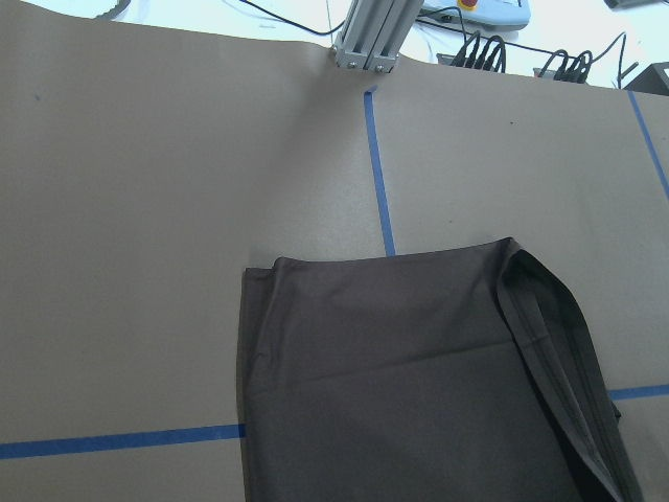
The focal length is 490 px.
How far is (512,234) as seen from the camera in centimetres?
52.4

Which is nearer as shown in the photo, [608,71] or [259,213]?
[259,213]

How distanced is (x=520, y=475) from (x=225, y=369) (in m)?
0.268

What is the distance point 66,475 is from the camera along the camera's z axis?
33.5 cm

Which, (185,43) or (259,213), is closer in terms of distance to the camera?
(259,213)

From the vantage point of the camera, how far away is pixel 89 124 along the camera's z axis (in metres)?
0.440

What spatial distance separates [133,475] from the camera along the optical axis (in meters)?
0.345

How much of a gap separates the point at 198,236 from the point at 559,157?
43.6 cm

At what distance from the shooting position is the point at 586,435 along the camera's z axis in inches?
17.29

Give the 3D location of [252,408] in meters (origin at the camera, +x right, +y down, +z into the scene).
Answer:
(-0.065, 0.121, 0.382)

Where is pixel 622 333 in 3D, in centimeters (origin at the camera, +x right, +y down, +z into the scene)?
(30.2, 8.3, 51.0)

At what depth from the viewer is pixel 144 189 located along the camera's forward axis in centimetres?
43.1

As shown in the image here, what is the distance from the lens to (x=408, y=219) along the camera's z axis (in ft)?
1.624

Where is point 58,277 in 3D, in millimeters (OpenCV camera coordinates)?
(-219, 19, 383)

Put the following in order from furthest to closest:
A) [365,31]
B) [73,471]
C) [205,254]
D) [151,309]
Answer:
[365,31] > [205,254] > [151,309] > [73,471]

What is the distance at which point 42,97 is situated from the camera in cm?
43.8

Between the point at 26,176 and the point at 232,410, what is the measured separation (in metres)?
0.261

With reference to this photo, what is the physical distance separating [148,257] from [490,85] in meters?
0.454

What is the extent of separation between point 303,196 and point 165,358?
19.4 centimetres

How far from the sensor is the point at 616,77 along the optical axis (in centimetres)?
84.4

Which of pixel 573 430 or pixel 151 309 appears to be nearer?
pixel 151 309

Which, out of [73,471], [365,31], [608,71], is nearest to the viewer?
[73,471]

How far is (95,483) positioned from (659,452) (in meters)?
0.497
